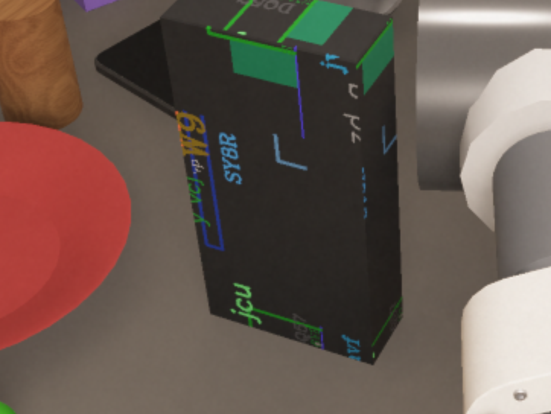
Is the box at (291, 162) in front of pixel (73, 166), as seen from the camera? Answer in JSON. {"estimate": true}
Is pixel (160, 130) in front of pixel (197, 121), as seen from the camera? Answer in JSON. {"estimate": false}
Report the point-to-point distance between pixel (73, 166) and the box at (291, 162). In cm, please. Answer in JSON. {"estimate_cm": 20.8}
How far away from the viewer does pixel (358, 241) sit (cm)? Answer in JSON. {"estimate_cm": 60.5}
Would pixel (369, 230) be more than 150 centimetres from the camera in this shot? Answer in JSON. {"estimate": false}
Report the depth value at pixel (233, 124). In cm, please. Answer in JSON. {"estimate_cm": 59.6}
